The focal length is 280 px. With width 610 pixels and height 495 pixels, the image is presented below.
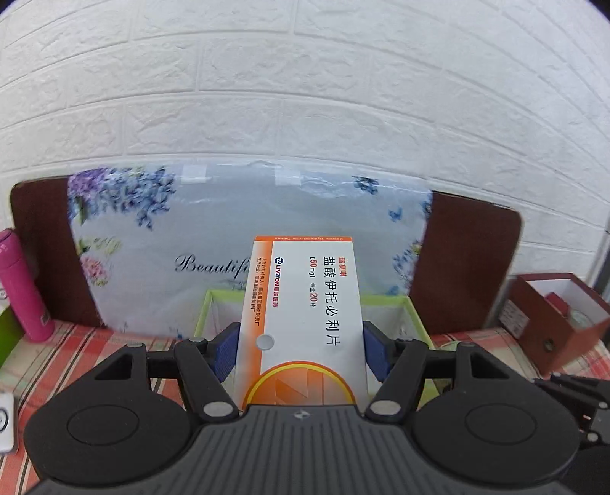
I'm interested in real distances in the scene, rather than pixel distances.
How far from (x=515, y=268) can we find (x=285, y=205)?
0.459 meters

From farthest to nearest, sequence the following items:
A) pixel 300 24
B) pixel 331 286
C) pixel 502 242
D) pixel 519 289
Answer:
1. pixel 519 289
2. pixel 502 242
3. pixel 300 24
4. pixel 331 286

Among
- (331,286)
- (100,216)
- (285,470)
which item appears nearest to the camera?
(285,470)

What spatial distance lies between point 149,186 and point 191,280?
0.435 ft

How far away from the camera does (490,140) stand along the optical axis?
1.054 feet

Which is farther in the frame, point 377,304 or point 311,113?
point 377,304

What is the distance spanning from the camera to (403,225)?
0.348 meters

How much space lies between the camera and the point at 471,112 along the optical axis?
0.301m

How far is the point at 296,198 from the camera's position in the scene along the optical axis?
318 millimetres

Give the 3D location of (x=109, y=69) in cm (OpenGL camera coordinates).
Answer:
(-23.7, 23.4, -23.0)

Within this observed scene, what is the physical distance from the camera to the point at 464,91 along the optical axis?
0.939 ft

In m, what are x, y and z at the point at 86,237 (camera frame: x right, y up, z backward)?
(-0.289, 0.028, -0.302)

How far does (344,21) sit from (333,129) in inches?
5.54

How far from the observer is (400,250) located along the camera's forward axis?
1.195ft

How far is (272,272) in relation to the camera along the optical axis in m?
0.162

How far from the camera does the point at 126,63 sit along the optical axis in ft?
0.763

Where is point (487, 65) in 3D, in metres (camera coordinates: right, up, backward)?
(0.262, 0.273, -0.265)

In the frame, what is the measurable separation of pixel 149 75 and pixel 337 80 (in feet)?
0.729

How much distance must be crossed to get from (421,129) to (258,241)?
0.272m

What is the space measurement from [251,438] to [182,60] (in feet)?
1.154

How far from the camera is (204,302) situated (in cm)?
33.8

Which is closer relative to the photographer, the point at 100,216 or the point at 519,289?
the point at 100,216

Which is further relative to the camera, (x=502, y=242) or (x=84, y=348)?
(x=502, y=242)
